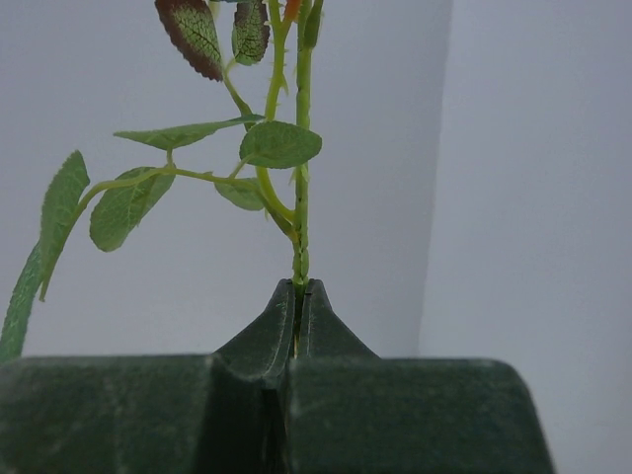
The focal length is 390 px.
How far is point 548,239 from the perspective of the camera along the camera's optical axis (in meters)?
0.423

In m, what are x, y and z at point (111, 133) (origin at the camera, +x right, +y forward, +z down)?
(-0.242, 0.448, -0.123)

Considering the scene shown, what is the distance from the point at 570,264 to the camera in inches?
15.84

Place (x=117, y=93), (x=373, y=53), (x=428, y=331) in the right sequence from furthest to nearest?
(x=428, y=331), (x=373, y=53), (x=117, y=93)

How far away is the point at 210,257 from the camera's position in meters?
0.523

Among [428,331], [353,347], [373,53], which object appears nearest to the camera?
[353,347]

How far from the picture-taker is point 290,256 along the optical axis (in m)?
0.564

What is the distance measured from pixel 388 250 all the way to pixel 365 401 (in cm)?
59.5

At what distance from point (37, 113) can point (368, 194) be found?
1.364 ft

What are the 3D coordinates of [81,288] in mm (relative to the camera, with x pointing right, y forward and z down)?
(-297, 481, 62)

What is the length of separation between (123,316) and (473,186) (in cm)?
50.2

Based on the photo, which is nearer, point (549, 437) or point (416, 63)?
point (549, 437)

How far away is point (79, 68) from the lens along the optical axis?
42.0cm

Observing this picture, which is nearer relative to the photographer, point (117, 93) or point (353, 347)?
point (353, 347)

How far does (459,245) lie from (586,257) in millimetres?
192

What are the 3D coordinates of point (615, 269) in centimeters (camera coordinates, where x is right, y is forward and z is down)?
(27.8, 35.9, 2.8)

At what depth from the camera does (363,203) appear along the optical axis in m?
0.571

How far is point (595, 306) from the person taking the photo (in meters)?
0.382

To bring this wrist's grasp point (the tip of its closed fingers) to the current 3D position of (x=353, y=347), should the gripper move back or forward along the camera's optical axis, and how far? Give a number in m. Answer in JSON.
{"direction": "back", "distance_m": 0.065}

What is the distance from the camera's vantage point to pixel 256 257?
0.545 metres

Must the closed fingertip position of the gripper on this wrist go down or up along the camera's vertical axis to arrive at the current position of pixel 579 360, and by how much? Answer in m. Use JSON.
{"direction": "down", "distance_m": 0.109}

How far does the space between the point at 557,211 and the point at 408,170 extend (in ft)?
0.718

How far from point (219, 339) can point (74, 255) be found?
0.743 feet

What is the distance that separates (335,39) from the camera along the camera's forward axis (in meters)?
0.478

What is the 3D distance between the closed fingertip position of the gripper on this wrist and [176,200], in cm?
37.9

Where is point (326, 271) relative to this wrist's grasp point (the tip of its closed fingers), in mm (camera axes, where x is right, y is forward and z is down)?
(18, 444, 29)
